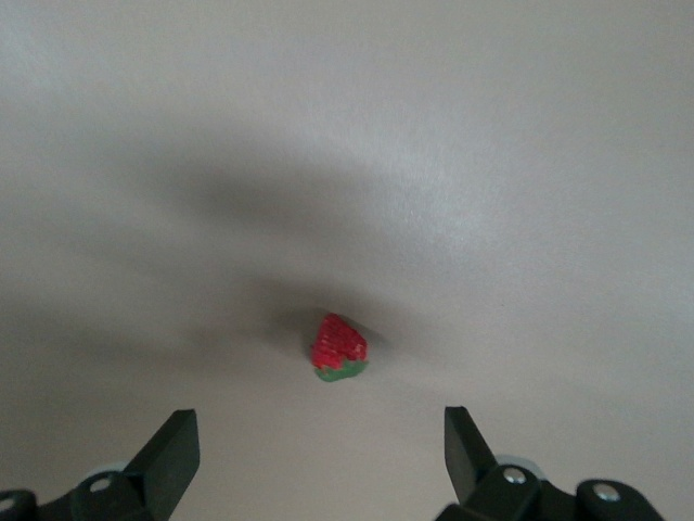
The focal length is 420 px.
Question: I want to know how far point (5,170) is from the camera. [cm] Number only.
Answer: 22.7

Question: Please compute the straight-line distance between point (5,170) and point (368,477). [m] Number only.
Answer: 0.275

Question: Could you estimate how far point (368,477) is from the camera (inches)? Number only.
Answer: 10.4

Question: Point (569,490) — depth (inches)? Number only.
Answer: 10.7

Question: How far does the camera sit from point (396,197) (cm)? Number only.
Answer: 23.3

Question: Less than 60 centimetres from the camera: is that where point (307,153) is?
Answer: Yes

